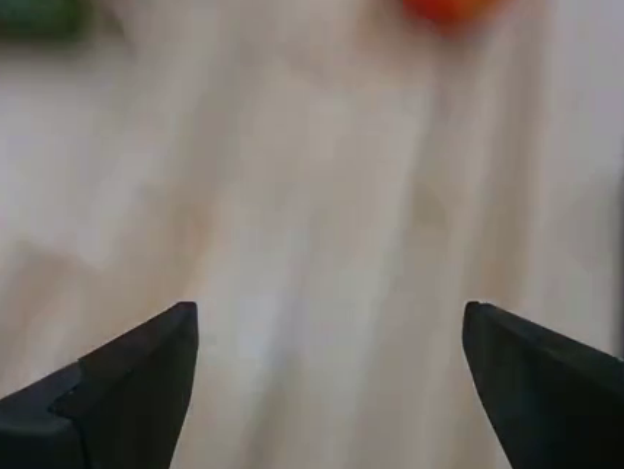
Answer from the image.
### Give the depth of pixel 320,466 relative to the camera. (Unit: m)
Around 0.218 m.

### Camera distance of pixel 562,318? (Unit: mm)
Around 269 mm.

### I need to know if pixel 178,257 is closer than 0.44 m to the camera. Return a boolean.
True

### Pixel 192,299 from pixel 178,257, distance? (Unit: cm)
Around 2.2 cm.

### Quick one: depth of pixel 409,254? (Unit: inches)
Around 10.1 in.

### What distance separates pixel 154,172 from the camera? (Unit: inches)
Around 9.3 in.

